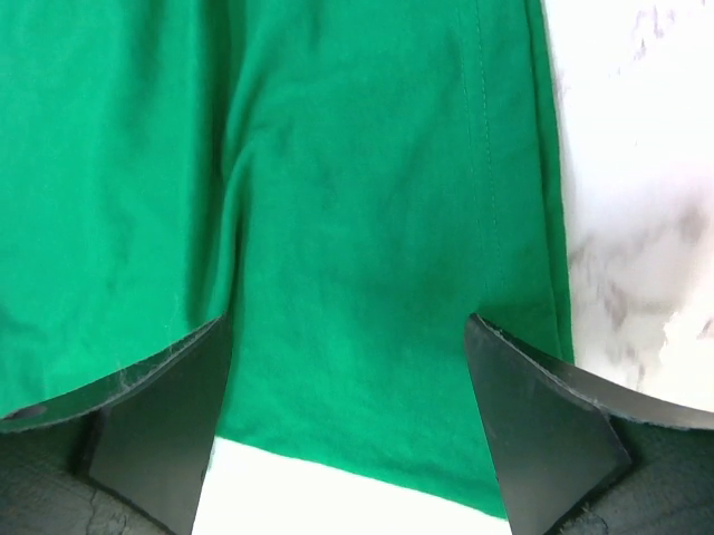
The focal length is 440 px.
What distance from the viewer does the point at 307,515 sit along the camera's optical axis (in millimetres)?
207

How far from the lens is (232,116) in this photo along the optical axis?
7.08 inches

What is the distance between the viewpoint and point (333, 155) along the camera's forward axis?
0.16m

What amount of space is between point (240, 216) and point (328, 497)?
13.3 centimetres

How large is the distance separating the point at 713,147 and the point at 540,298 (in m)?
0.06

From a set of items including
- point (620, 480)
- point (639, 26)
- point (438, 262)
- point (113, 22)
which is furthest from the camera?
point (113, 22)

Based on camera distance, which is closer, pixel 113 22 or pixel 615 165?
pixel 615 165

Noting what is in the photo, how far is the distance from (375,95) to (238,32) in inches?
2.67

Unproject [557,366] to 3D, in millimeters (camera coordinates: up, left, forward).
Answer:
(-22, -46, 99)

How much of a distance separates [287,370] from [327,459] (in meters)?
0.04

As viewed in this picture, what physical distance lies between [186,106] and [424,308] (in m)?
0.13

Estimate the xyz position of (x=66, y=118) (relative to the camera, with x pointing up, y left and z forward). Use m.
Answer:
(0.082, 0.159, 0.237)

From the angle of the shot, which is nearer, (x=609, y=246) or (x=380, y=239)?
(x=609, y=246)

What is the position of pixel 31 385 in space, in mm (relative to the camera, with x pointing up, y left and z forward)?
(-81, 224, 299)

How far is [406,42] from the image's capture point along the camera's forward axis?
0.465 ft

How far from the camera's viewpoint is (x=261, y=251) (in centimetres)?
19.1

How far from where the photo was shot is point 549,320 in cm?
13.5

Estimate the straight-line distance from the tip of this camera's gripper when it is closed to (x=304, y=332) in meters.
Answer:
0.04

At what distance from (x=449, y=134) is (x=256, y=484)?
0.19 meters

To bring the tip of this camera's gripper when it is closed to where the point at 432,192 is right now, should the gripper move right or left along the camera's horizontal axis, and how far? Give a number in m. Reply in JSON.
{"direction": "right", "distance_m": 0.028}

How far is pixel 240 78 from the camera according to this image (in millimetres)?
175

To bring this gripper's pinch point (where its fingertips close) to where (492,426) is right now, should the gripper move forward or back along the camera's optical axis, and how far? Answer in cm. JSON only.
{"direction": "back", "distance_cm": 2.5}

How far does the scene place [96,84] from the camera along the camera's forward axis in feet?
0.71

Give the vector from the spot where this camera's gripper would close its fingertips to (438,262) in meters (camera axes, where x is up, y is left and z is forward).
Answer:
(0.023, -0.031, 0.001)

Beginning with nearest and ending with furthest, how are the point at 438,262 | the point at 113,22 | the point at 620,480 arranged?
the point at 620,480
the point at 438,262
the point at 113,22

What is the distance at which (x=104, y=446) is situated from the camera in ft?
0.24

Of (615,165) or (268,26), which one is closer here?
(615,165)
